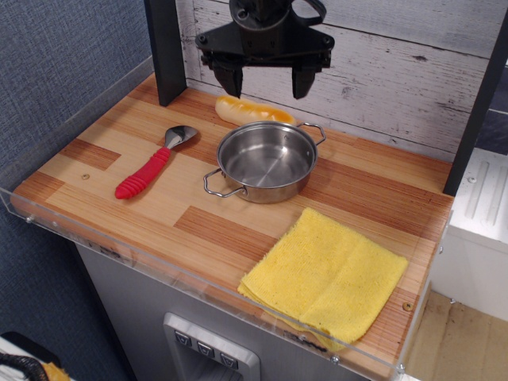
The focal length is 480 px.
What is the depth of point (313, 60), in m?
0.361
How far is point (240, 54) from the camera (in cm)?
35.2
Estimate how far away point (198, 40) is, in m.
0.357
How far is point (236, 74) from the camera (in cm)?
39.2
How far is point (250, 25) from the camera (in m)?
0.305
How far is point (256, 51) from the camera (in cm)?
34.6
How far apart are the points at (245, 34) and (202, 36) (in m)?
0.047
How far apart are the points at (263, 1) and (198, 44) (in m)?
0.087
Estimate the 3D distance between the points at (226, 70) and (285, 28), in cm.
5.4
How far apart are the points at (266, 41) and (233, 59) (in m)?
0.046
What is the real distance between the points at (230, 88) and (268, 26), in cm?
10.1
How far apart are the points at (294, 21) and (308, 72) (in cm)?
3.8
